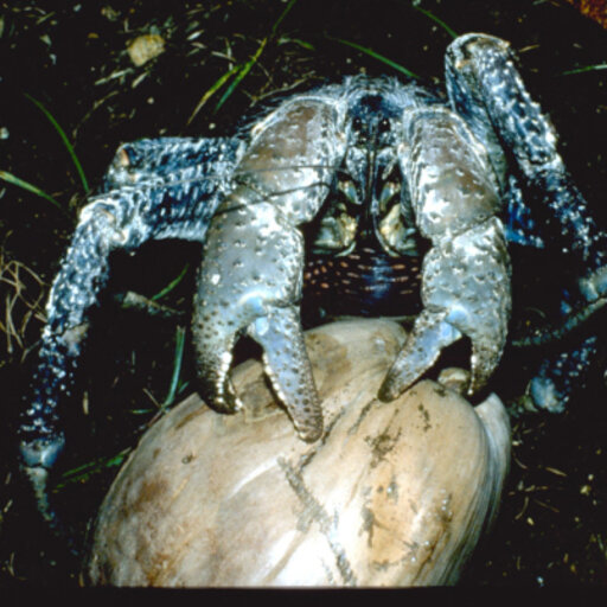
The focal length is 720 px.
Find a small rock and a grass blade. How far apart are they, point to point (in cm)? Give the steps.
Small rock: at (146, 49), depth ≈ 40.5 cm
Grass blade: at (64, 141), depth ≈ 39.0 cm
Offset in the image plane ≈ 6.9 cm
Depth offset = 40.5 - 39.0 = 1.5 cm
Distance = sqrt(offset in the image plane^2 + depth offset^2) = sqrt(6.9^2 + 1.5^2) = 7.1 cm
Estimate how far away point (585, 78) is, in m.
0.388
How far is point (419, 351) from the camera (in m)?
0.273
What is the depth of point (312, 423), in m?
0.268
